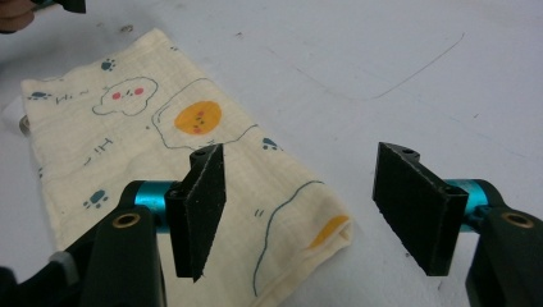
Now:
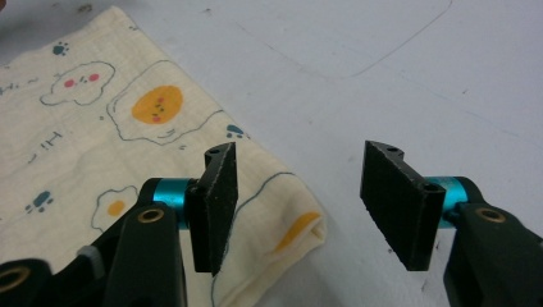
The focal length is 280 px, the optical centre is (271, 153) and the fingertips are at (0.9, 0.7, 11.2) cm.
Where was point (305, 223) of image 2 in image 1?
[336, 224]
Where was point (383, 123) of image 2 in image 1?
[402, 141]
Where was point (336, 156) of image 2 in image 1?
[360, 169]
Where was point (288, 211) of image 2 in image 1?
[319, 214]
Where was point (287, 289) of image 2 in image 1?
[318, 283]
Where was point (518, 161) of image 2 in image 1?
[524, 179]
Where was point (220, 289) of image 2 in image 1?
[261, 279]
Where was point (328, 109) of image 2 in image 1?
[352, 127]
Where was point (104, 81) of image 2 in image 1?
[148, 94]
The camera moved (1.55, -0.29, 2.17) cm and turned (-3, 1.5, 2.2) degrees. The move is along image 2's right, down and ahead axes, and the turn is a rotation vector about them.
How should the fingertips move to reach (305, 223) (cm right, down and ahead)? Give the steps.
In image 1: (336, 224)
Lens distortion: small
Without the rotation = (336, 224) rotated by (3, -1.5, -2.2) degrees = (330, 206)
Parallax in x = 330 - 305 = 25 px
Pixels from centre = 330 - 271 = 59 px
Depth = (focal length * move right - pixels from centre * move ahead) / parallax = (280 * 1.55 - 59 * 2.17) / 25 = (434 - 128.03) / 25 = 305.97 / 25 = 12.2 cm
Right of the camera = (x - centre x) * depth / focal length = (305 - 271) * 12.2 / 280 = 1.5 cm
Down from the camera = (y - centre y) * depth / focal length = (223 - 153) * 12.2 / 280 = 3.0 cm
Offset = (right, down, depth) - fingertips = (1.5, 3.0, 12.2) - (0.9, 0.7, 11.2) = (0.6, 2.3, 1.0) cm
Would closing now pinch that exact spot? no
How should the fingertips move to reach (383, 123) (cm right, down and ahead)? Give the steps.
In image 1: (402, 141)
Lens distortion: small
Without the rotation = (402, 141) rotated by (3, -1.5, -2.2) degrees = (393, 122)
Parallax in x = 393 - 383 = 10 px
Pixels from centre = 393 - 271 = 122 px
Depth = (focal length * move right - pixels from centre * move ahead) / parallax = (280 * 1.55 - 122 * 2.17) / 10 = (434 - 264.74) / 10 = 169.26 / 10 = 16.9 cm
Right of the camera = (x - centre x) * depth / focal length = (383 - 271) * 16.9 / 280 = 6.8 cm
Down from the camera = (y - centre y) * depth / focal length = (123 - 153) * 16.9 / 280 = -1.8 cm
Offset = (right, down, depth) - fingertips = (6.8, -1.8, 16.9) - (0.9, 0.7, 11.2) = (5.9, -2.5, 5.7) cm
Would closing now pinch that exact spot? no
